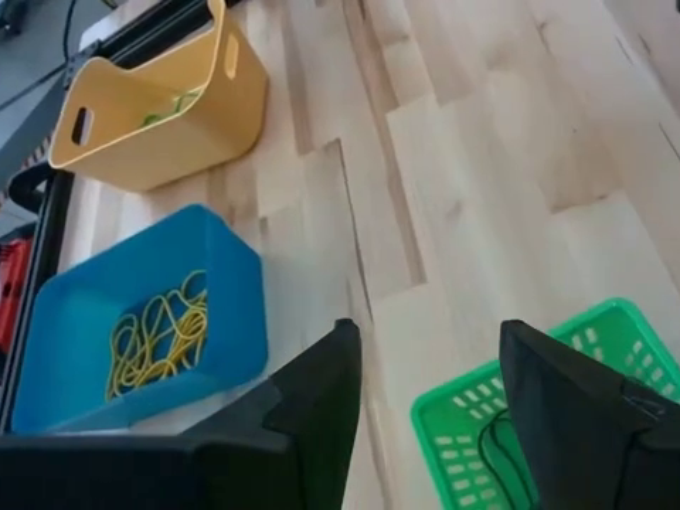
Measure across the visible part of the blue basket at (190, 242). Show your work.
Real size ≈ 19.4 cm
Edges: (22, 367), (261, 277)
Size in the image = √((261 − 22)² + (367 − 277)²) = 255 px
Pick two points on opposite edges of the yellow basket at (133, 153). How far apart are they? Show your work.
Real size ≈ 21.9 cm
Edges: (51, 164), (259, 60)
Size in the image = √((259 − 51)² + (164 − 60)²) = 233 px
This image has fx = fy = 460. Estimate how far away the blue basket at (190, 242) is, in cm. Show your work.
Distance from the camera = focal length × real size ÷ size in the image = 460 × 19.4 ÷ 255 = 35.0 cm
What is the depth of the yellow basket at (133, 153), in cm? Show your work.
Distance from the camera = focal length × real size ÷ size in the image = 460 × 21.9 ÷ 233 = 43.2 cm
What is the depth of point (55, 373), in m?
0.361
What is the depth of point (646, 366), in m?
0.202
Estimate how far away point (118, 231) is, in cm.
47.6
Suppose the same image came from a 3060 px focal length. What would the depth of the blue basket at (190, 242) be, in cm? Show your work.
Distance from the camera = focal length × real size ÷ size in the image = 3060 × 19.4 ÷ 255 = 232.8 cm
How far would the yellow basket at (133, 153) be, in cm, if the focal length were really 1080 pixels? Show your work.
Distance from the camera = focal length × real size ÷ size in the image = 1080 × 21.9 ÷ 233 = 101.5 cm
